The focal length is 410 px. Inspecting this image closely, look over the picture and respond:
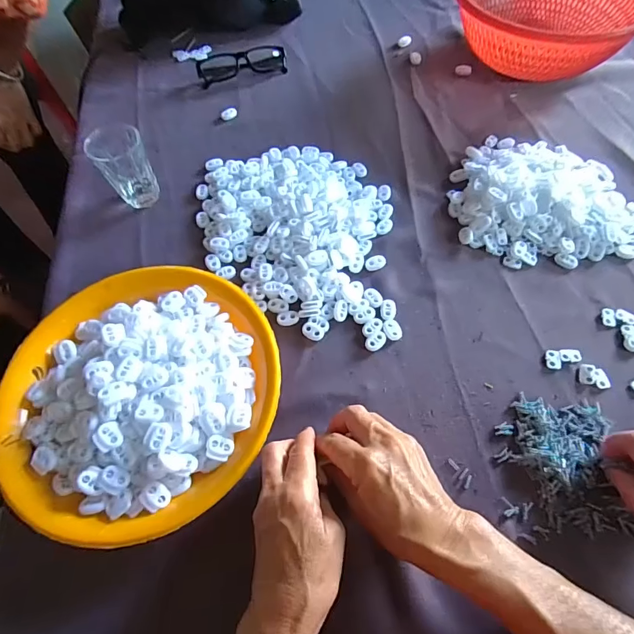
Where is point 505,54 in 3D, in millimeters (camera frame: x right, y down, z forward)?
(248, -345, 544)

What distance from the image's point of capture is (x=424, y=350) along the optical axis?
15.79 inches

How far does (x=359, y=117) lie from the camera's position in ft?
1.893

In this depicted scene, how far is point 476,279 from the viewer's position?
17.28 inches

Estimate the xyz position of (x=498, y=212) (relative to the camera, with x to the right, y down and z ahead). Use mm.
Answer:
(200, -115, 456)

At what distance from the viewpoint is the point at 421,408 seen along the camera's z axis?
376 mm

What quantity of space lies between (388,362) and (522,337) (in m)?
0.134

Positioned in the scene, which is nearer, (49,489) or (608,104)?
(49,489)

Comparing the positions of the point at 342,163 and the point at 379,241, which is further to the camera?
the point at 342,163

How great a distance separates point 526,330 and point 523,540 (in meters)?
0.188

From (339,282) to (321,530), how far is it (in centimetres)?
24.1

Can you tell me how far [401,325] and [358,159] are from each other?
24.6 centimetres

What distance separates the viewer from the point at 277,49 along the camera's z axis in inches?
24.97

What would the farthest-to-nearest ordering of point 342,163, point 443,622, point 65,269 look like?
point 342,163
point 65,269
point 443,622

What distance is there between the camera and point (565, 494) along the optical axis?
332 mm

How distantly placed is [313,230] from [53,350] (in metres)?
0.285

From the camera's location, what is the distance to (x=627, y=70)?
606 millimetres

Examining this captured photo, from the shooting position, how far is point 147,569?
32.9 cm

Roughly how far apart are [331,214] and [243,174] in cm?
13.5

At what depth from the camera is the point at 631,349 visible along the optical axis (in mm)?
390

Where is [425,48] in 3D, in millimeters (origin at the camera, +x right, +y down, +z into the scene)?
(169, -419, 647)

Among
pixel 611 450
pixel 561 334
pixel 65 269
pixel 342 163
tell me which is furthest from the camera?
pixel 342 163
